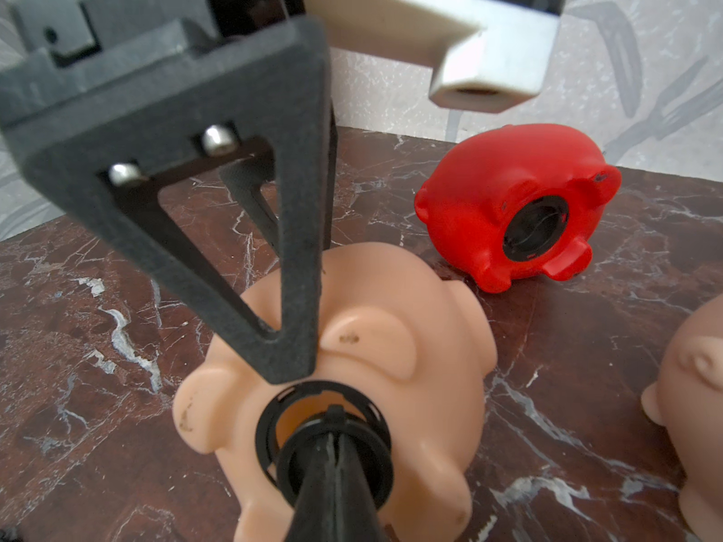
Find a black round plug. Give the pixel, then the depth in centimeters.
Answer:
[293,461], 8.7 centimeters

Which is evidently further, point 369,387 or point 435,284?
point 435,284

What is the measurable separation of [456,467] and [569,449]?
0.101 meters

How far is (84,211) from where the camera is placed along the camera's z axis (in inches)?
2.36

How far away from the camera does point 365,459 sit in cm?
9.0

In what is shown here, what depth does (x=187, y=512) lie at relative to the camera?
14.4 cm

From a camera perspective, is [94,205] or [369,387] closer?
[94,205]

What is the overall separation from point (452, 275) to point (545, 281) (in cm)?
6.9

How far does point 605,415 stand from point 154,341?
0.298 meters

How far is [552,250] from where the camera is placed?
0.221 meters

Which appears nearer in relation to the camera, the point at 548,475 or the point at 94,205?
the point at 94,205

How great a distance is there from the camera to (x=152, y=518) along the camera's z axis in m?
0.143

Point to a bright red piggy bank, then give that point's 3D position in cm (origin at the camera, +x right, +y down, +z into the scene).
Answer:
(512, 203), at (8.6, -3.7, 18.7)

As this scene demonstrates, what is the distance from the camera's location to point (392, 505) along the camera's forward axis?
10.2cm

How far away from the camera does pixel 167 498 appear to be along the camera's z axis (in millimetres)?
149

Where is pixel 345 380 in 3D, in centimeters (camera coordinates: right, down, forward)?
(-0.5, 3.2, 9.5)

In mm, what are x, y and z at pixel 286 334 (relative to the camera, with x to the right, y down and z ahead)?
(-21, 16, 83)

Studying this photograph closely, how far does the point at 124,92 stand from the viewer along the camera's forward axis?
0.170 feet

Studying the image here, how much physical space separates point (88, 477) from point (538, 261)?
30.5cm
